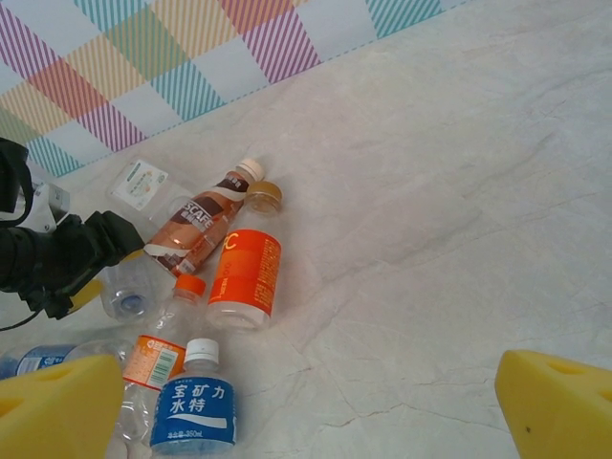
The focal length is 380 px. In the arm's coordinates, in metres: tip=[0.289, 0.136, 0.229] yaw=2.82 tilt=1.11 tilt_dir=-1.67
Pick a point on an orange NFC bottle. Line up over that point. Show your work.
Orange NFC bottle: pixel (241, 303)
Going straight down, the gripper lands at: (442, 445)
Offset right in the image ≈ -0.133 m
Offset up in the image ≈ 0.108 m
Image right, in the arm's axes = (cos(yaw), sin(yaw)) = (cos(2.82), sin(2.82)) = (-0.949, 0.316)
Image up, in the arm's axes = (-sin(yaw), cos(yaw)) = (-0.316, -0.949)
Move = offset right * image right + offset up * image up = -0.133 * (-0.949, 0.316) + 0.108 * (-0.316, -0.949) = (0.092, -0.145) m
Target = tip + move = (0.289, 0.136) + (0.092, -0.145) = (0.381, -0.009) m
Distance to move = sqrt(0.092^2 + (-0.145)^2) = 0.172 m
Lined up before moving (within 0.02 m)? 0.172 >= 0.02, so no
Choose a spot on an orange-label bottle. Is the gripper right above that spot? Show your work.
Orange-label bottle: pixel (247, 272)
Going straight down, the gripper lands at: (442, 445)
Offset right in the image ≈ -0.130 m
Offset up in the image ≈ 0.138 m
Image right, in the arm's axes = (cos(yaw), sin(yaw)) = (cos(2.82), sin(2.82)) = (-0.949, 0.316)
Image up, in the arm's axes = (-sin(yaw), cos(yaw)) = (-0.316, -0.949)
Move = offset right * image right + offset up * image up = -0.130 * (-0.949, 0.316) + 0.138 * (-0.316, -0.949) = (0.080, -0.172) m
Target = tip + move = (0.289, 0.136) + (0.080, -0.172) = (0.369, -0.036) m
Distance to move = sqrt(0.080^2 + (-0.172)^2) = 0.190 m
Lined up (within 0.02 m)? 0.190 >= 0.02, so no
